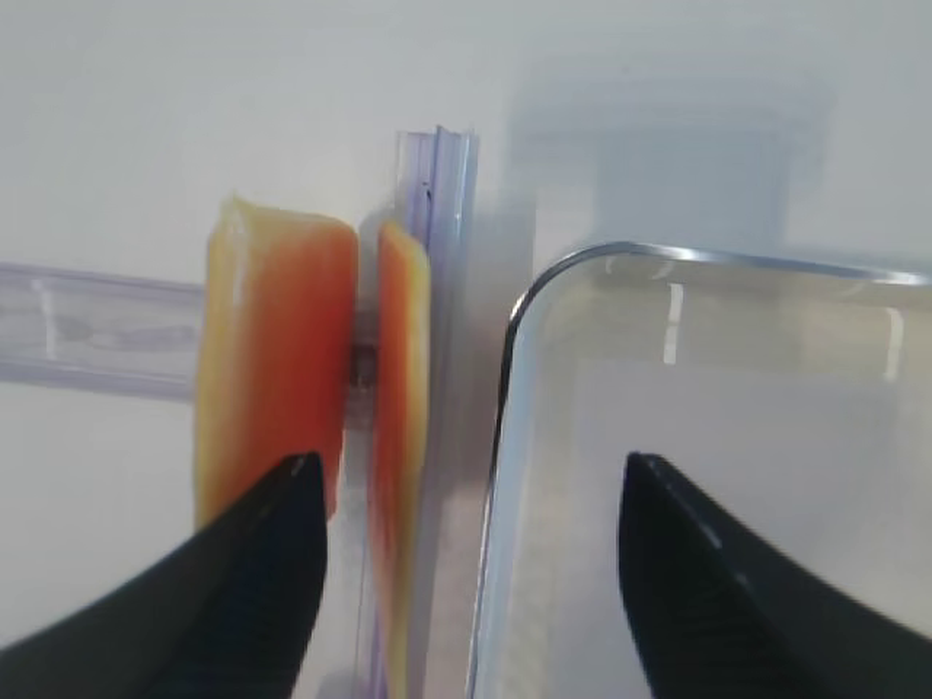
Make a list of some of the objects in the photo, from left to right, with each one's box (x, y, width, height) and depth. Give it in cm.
- clear plastic container: [0, 130, 475, 569], 21.6 cm
- clear plastic strip: [0, 264, 377, 166], 21.4 cm
- orange wedge: [195, 198, 163, 328], 12.8 cm
- clear plastic strip: [396, 128, 82, 571], 19.9 cm
- clear plastic container: [469, 243, 463, 456], 20.4 cm

